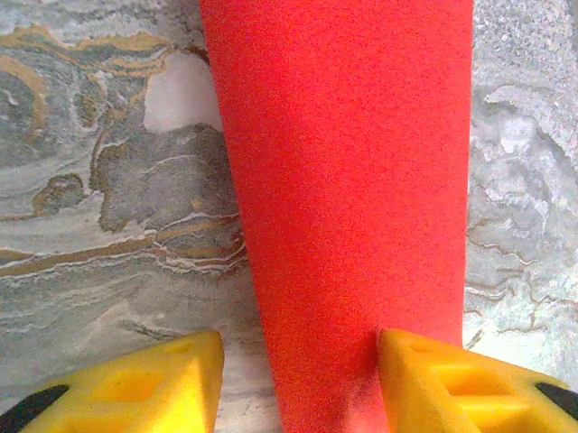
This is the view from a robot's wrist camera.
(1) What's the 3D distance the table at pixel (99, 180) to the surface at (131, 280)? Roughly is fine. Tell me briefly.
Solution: The distance is about 0.02 meters.
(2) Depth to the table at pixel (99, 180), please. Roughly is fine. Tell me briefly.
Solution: About 0.07 meters from the camera.
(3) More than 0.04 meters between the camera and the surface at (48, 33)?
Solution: yes
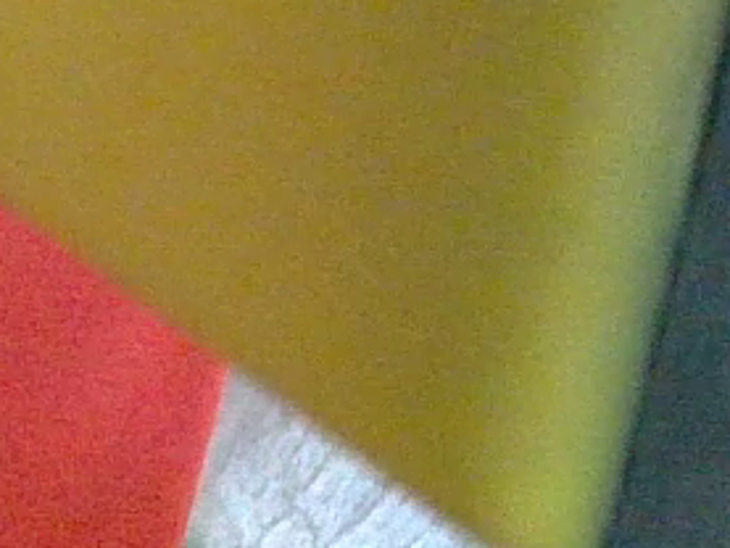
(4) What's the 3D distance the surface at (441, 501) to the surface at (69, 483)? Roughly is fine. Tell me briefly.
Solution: The distance is about 0.04 meters.
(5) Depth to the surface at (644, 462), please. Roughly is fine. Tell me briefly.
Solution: About 0.04 meters from the camera.
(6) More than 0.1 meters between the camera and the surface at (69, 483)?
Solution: no
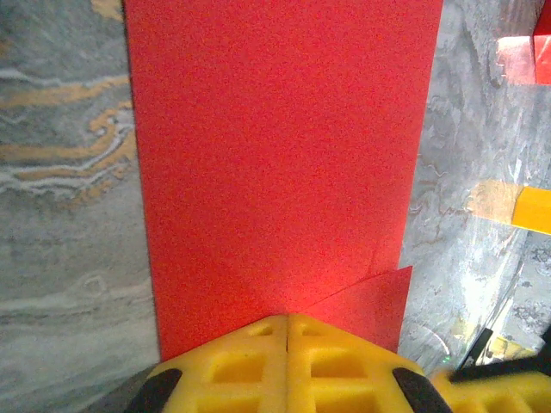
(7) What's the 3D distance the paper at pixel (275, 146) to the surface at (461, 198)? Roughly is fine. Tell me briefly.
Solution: The distance is about 0.16 meters.
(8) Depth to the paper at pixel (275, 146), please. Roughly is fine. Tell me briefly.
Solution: About 0.07 meters from the camera.
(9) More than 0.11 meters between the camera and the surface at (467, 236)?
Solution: yes
